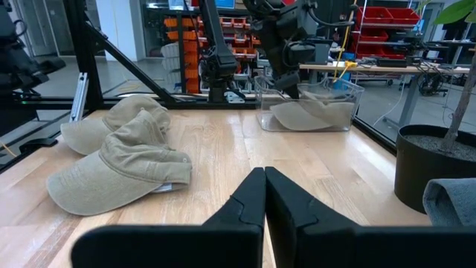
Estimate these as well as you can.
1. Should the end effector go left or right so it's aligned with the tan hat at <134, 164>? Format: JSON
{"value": "left"}
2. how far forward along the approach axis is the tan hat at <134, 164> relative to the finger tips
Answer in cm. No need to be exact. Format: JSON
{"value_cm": 22}
